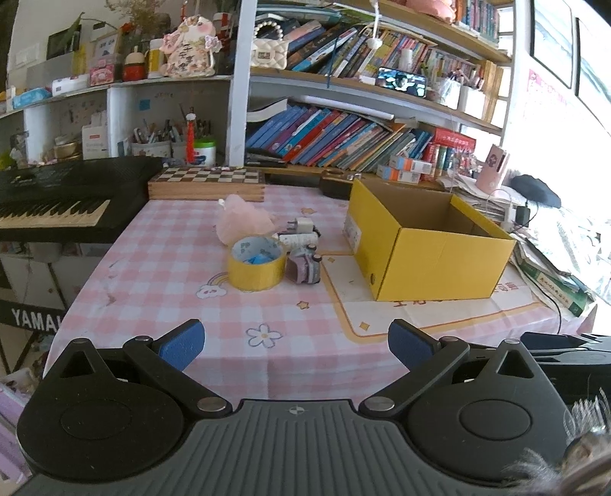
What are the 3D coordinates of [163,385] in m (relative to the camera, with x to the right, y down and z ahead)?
(-0.036, 0.035, 0.065)

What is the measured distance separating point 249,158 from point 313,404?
0.811m

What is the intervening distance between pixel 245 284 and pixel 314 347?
129mm

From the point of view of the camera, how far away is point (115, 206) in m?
0.531

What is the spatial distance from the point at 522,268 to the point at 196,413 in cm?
71.9

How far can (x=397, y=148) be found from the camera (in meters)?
0.874

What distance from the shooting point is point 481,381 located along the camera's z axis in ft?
0.200

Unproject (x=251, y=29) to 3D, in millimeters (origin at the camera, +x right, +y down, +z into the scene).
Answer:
(-112, -579, 562)

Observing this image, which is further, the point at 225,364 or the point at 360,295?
the point at 360,295

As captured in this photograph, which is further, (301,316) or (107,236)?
(107,236)

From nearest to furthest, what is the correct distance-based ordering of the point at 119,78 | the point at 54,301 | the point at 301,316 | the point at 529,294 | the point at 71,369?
the point at 71,369
the point at 301,316
the point at 529,294
the point at 119,78
the point at 54,301

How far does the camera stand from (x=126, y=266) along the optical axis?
0.393 meters

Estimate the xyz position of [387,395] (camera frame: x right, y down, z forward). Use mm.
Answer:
(23, 36, 63)

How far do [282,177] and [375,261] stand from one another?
0.515 meters

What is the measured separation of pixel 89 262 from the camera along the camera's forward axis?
0.902 m

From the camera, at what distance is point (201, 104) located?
87.6cm

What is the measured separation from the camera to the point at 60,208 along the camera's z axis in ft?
1.663

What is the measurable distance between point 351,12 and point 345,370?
834mm

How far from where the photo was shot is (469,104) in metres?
0.723

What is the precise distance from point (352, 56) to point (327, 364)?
2.765 ft

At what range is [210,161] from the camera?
0.805 metres

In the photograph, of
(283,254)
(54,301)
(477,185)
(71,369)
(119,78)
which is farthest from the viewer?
(54,301)

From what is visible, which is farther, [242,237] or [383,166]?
[383,166]
